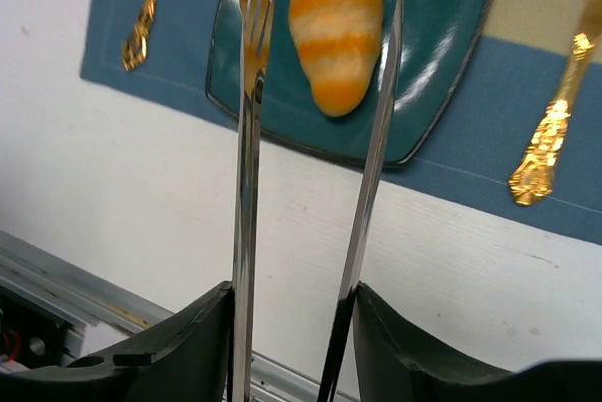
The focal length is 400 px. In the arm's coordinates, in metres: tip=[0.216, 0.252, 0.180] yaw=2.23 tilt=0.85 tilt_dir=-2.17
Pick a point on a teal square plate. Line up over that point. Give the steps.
Teal square plate: at (442, 29)
Going straight down, the gripper lands at: (373, 252)
Gap right in the picture: about 0.046 m
Gap up in the picture: about 0.148 m
Picture right, in the arm's axes = (cos(yaw), sin(yaw)) = (cos(2.23), sin(2.23)) = (-0.612, 0.790)
Picture up, in the arm's axes = (-sin(yaw), cos(yaw)) = (-0.790, -0.612)
Move = gap right * picture right + gap up * picture up = 0.046 * (-0.612, 0.790) + 0.148 * (-0.790, -0.612) = (-0.145, -0.054) m
Goal = tip + move = (0.216, 0.252) + (-0.145, -0.054) = (0.071, 0.198) m
Length of the move = sqrt((-0.145)^2 + (-0.054)^2) = 0.155 m
Already lined up (within 0.02 m)? 0.155 >= 0.02, so no
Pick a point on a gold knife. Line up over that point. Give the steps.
Gold knife: at (530, 181)
Going straight down, the gripper lands at: (373, 252)
Gap right in the picture: about 0.105 m
Gap up in the picture: about 0.053 m
Picture right, in the arm's axes = (cos(yaw), sin(yaw)) = (cos(2.23), sin(2.23)) = (-0.612, 0.790)
Picture up, in the arm's axes = (-sin(yaw), cos(yaw)) = (-0.790, -0.612)
Move = gap right * picture right + gap up * picture up = 0.105 * (-0.612, 0.790) + 0.053 * (-0.790, -0.612) = (-0.106, 0.051) m
Goal = tip + move = (0.216, 0.252) + (-0.106, 0.051) = (0.110, 0.303) m
Length of the move = sqrt((-0.106)^2 + 0.051^2) = 0.118 m
Already lined up (within 0.02 m)? 0.118 >= 0.02, so no
